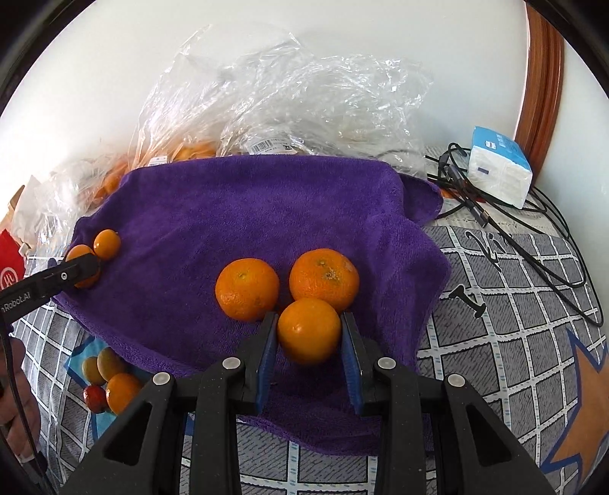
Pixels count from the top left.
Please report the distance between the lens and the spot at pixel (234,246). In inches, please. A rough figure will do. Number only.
7
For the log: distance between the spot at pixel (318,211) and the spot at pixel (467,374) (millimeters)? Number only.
173
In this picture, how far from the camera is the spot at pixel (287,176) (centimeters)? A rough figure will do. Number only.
22
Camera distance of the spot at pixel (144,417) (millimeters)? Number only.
47
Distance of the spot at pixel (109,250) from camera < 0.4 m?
yes
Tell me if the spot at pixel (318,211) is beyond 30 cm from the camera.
no
